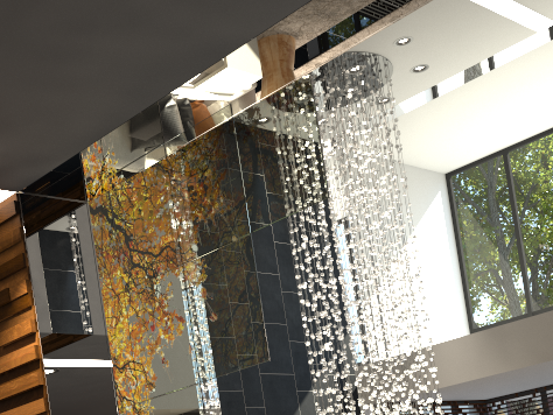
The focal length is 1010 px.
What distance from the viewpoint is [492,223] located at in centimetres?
1406

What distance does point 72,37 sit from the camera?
2.77 metres

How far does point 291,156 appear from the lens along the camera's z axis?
4.48 meters

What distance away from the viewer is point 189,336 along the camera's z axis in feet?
15.7

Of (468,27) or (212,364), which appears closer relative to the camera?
(212,364)

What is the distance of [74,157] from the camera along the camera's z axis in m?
3.48

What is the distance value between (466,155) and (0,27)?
1186 cm

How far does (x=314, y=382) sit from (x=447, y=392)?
8.06ft

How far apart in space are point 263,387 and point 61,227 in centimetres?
716

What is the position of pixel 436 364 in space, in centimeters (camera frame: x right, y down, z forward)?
(183, 173, 1156)

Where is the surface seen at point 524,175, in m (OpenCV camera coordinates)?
(3.16, -0.34, 13.86)

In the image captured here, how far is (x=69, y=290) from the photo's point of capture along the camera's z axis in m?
3.68

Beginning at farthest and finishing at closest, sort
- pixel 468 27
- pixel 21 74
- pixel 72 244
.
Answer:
pixel 468 27 → pixel 72 244 → pixel 21 74

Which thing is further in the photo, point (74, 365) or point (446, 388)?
point (446, 388)

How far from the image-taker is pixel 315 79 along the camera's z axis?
11.1 meters

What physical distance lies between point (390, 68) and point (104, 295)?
648cm

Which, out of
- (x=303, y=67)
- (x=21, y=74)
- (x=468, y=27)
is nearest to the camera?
(x=21, y=74)

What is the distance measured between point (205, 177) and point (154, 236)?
42cm

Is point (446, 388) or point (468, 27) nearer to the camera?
point (468, 27)

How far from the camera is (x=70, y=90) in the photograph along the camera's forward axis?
119 inches

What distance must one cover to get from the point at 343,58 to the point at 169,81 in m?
7.78

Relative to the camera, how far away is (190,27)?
283 centimetres

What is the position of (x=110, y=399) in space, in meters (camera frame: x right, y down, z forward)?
(-0.60, 0.67, 3.64)
